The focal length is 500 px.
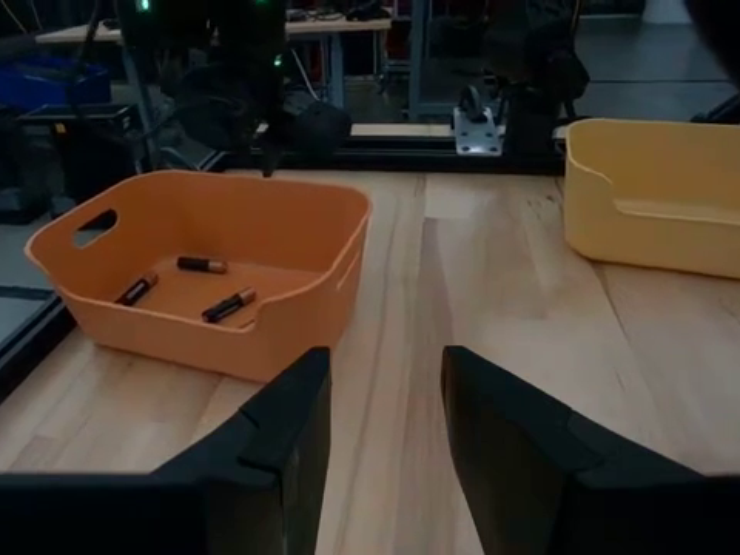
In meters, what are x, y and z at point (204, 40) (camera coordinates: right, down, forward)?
(-0.131, -0.187, 0.385)

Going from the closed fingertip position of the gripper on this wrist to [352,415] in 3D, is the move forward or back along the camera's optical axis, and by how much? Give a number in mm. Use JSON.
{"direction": "forward", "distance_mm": 174}

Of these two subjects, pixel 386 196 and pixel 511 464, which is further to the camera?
pixel 386 196

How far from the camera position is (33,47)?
302.1 centimetres

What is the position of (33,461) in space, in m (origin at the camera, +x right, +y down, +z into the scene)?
(-0.182, 0.100, 0.255)

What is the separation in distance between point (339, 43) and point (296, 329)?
2816 millimetres

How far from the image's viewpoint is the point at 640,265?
410 mm

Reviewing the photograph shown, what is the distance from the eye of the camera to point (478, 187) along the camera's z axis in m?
0.55

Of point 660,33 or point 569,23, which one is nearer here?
point 569,23

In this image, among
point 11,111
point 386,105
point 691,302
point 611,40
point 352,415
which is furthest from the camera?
point 611,40

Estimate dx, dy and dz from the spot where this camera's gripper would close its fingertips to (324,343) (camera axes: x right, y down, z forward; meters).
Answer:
(-0.030, 0.019, 0.187)

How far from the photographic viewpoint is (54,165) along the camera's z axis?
7.281 feet

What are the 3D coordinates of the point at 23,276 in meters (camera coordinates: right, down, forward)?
(-1.430, -0.003, 1.957)

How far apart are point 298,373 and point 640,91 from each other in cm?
405.5

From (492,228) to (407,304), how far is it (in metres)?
0.14

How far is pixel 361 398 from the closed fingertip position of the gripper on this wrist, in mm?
193

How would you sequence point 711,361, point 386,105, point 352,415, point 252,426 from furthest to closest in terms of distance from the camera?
point 386,105 > point 711,361 > point 352,415 > point 252,426

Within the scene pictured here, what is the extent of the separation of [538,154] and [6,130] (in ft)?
8.25

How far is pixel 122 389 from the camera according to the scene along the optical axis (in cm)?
30.0

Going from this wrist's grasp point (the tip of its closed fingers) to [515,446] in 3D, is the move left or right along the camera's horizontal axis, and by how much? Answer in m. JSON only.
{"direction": "right", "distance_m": 0.018}

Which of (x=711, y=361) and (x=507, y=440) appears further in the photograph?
(x=711, y=361)

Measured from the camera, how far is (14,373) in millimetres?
300

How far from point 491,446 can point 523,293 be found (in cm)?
31.7

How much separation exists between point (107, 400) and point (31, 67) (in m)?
3.51

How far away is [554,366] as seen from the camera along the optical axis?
0.32m

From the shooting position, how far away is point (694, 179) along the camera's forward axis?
0.48m

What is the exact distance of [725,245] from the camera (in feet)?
1.24
